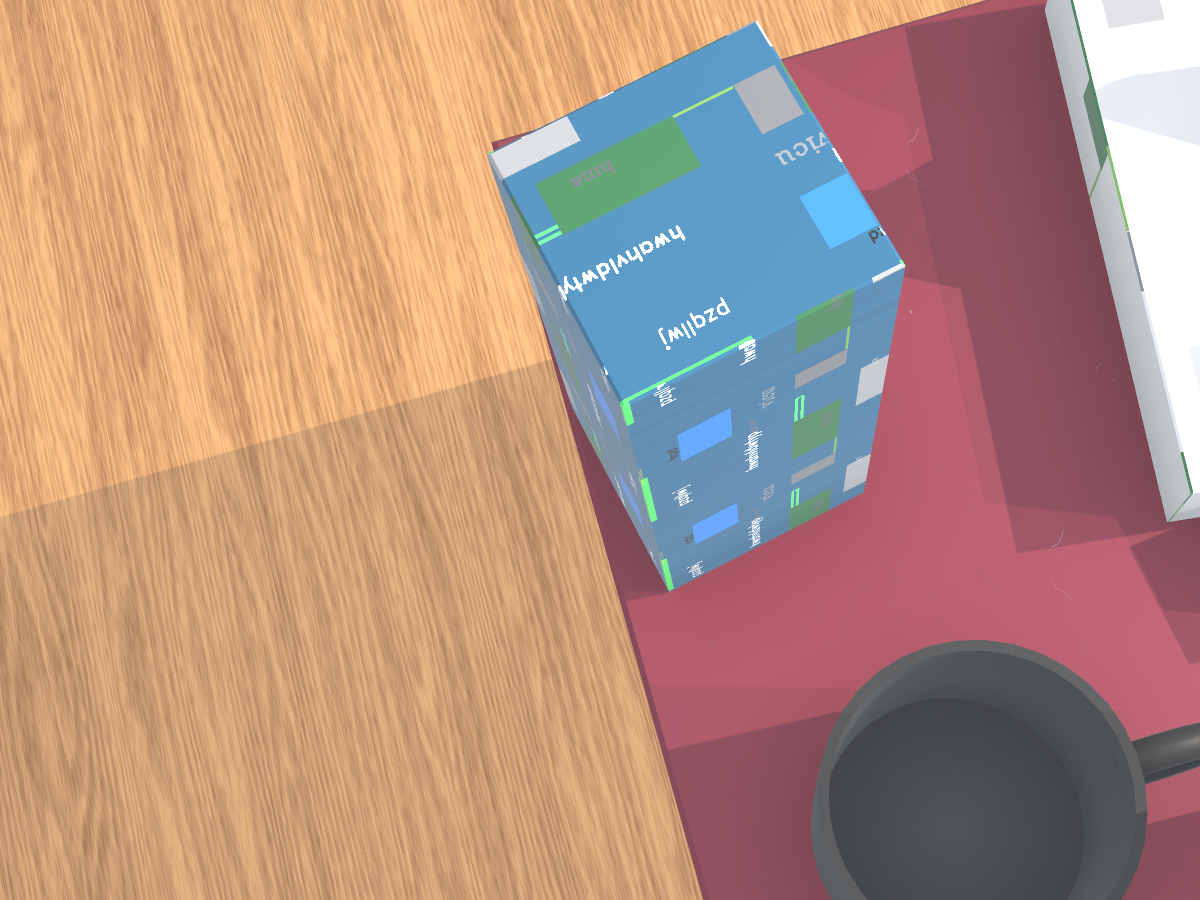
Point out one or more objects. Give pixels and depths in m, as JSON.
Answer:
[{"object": "box", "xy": [709, 298], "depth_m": 0.428}]

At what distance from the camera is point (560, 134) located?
443 mm

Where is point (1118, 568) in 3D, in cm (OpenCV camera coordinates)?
(16.9, 3.9, 60.5)

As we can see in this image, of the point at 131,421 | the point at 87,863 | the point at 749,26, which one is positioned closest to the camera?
the point at 749,26

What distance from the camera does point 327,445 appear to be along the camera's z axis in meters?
1.45

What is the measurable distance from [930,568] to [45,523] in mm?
1005

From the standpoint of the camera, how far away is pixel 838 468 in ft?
1.88

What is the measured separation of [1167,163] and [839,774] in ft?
0.74

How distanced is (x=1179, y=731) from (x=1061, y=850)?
81 mm

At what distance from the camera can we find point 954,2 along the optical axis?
151.3 centimetres

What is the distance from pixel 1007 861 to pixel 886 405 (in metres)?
0.15

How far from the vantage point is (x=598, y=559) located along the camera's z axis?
4.620ft

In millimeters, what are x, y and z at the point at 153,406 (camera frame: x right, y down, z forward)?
(-355, -35, 1475)

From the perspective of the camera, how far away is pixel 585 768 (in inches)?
53.73

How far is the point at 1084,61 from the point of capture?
618mm

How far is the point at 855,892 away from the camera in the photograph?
0.50 m

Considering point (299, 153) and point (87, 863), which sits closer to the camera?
point (87, 863)

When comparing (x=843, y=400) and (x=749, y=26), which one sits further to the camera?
(x=843, y=400)
